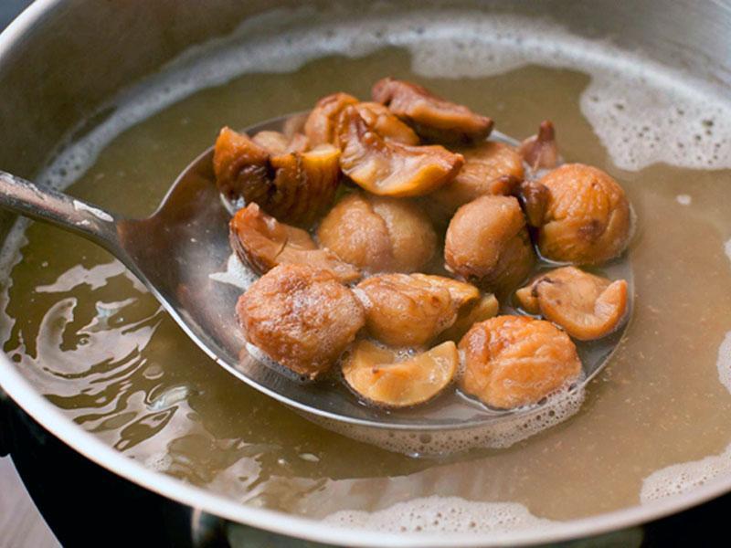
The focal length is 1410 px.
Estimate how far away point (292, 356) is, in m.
0.268
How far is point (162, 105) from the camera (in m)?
0.347
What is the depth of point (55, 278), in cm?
30.2
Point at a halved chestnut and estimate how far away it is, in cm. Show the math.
Position in the image: (280, 245)
Edges: (229, 226), (359, 275)
Apparent size = √((359 − 229)² + (275 − 226)²) = 139 px
Real size ≈ 2.8 cm
Distance from the camera = focal length × real size ÷ apparent size = 1410 × 2.8 ÷ 139 = 28.4 cm
